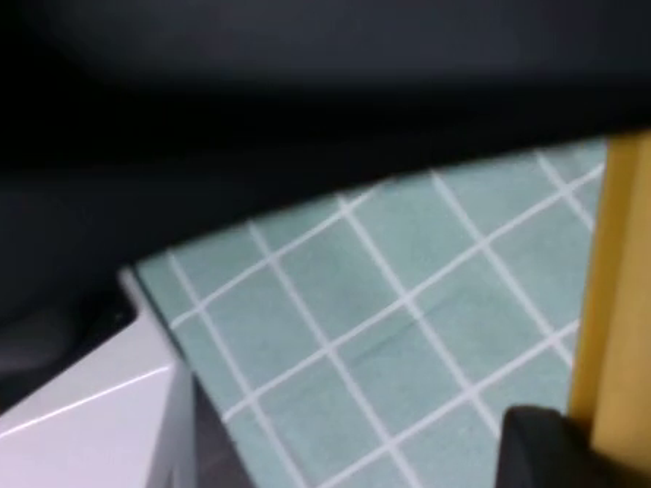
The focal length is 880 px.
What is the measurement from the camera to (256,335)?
15.93 inches

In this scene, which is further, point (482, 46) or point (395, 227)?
point (395, 227)

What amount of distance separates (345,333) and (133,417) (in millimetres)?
105

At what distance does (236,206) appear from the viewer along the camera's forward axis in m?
0.061

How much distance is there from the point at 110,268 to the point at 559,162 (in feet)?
1.119

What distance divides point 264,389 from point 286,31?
0.351m

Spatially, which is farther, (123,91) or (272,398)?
(272,398)

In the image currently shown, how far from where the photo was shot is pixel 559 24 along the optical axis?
0.057 metres

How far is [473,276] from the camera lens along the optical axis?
38.3cm

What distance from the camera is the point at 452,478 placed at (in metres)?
0.368

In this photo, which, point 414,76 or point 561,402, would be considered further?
point 561,402

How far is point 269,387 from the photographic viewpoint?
1.308 feet

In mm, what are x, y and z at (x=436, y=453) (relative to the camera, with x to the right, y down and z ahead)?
(46, 88, 373)

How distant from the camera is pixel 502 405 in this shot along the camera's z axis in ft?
1.210

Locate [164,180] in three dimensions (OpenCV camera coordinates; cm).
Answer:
(-1.1, -0.4, 6.1)

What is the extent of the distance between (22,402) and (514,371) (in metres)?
0.228

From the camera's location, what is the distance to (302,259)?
1.330 ft

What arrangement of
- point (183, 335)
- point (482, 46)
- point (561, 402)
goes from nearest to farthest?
point (482, 46) → point (561, 402) → point (183, 335)

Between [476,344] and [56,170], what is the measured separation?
0.330m

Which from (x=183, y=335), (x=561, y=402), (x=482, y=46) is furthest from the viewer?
(x=183, y=335)

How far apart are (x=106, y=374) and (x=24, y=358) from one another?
3.8 centimetres

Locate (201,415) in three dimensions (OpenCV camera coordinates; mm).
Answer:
(-59, 82, 423)

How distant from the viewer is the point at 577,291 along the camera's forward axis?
36.8 centimetres
